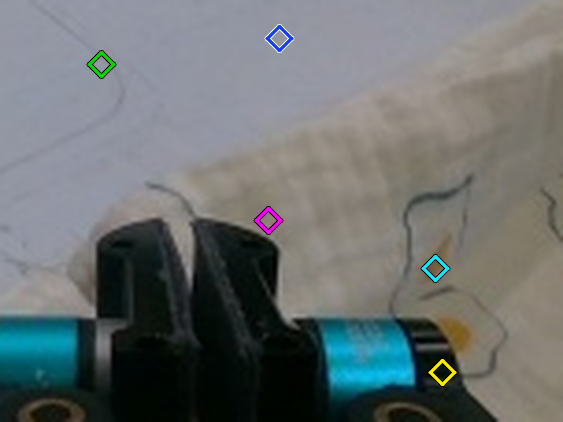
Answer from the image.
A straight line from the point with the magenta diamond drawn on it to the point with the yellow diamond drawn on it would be 0.10 m long.
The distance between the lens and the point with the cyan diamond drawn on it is 0.23 m.
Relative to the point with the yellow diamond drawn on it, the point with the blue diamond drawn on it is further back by 0.23 m.
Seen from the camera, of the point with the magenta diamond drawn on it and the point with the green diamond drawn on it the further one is the point with the green diamond drawn on it.
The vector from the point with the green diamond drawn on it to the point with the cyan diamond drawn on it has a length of 0.13 m.
